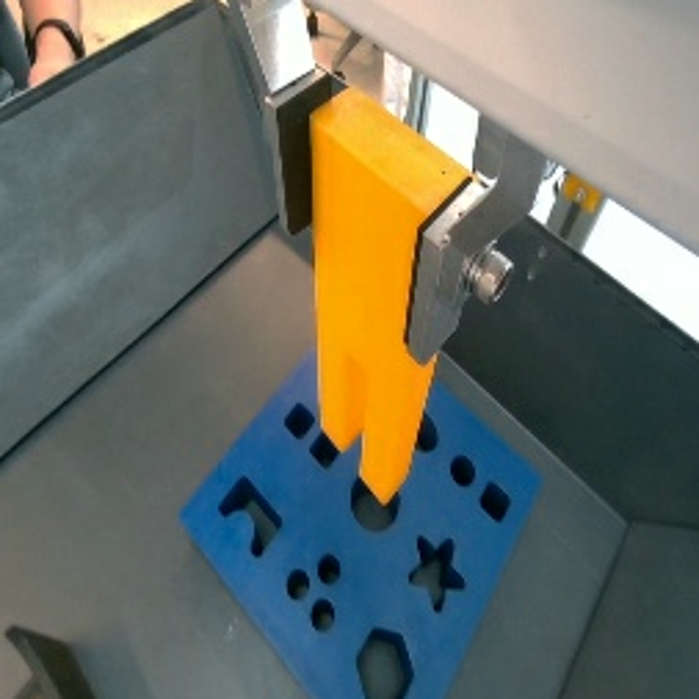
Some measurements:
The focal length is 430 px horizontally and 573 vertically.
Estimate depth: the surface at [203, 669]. It's 35.8 centimeters away.
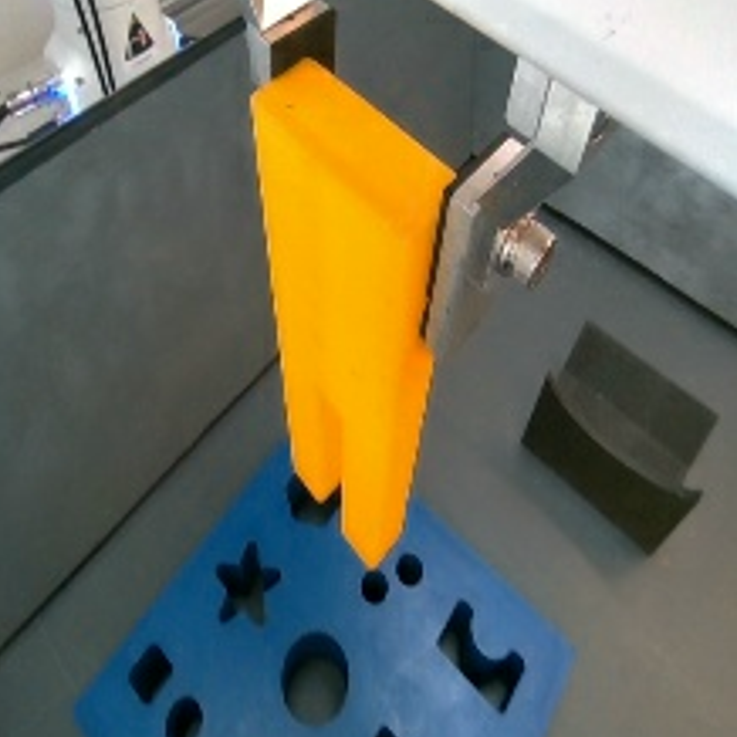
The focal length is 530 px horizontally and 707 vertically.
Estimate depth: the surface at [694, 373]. It's 52.6 centimeters away.
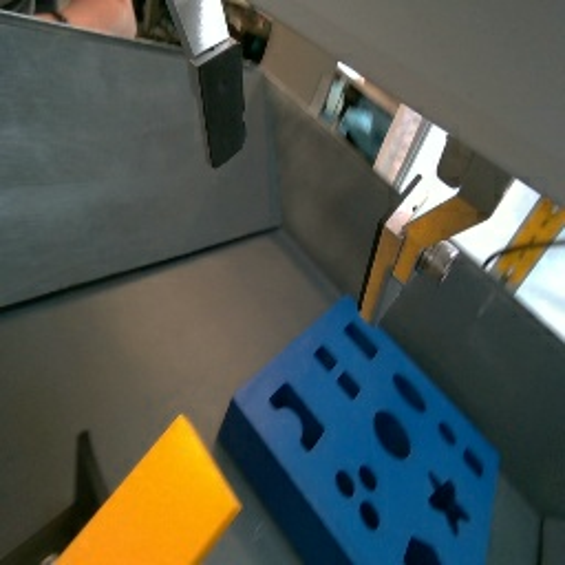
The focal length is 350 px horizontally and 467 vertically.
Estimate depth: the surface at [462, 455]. It's 37.5 centimeters away.
